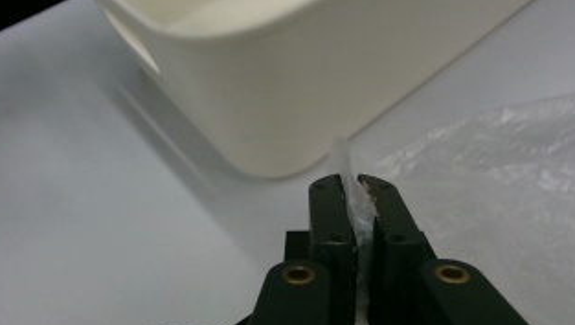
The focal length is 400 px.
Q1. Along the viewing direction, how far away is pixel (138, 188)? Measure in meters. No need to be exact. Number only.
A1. 0.22

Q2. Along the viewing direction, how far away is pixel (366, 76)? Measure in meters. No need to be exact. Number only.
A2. 0.18

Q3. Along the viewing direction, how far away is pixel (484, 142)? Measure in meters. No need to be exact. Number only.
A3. 0.19

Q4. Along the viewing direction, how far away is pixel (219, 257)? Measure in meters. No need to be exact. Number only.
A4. 0.19

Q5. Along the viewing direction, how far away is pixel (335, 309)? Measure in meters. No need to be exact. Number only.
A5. 0.08

